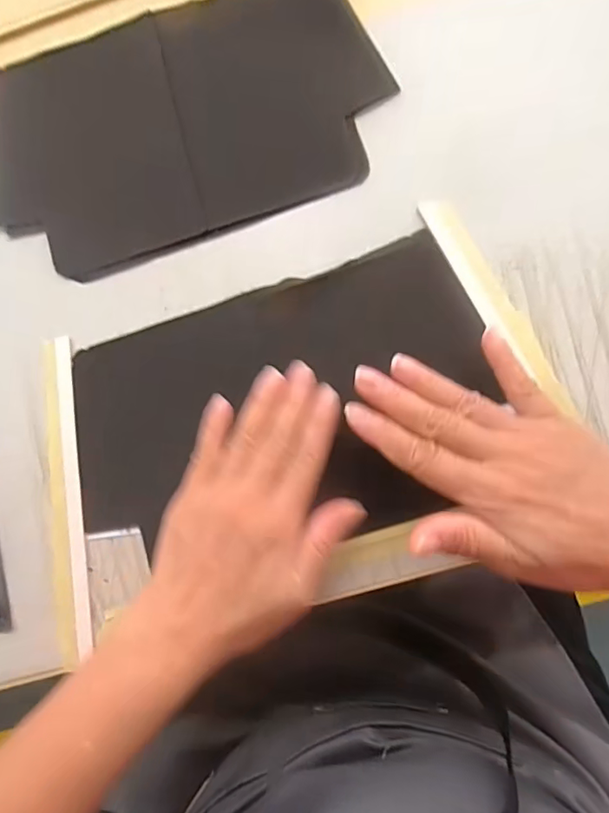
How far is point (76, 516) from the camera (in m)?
0.34
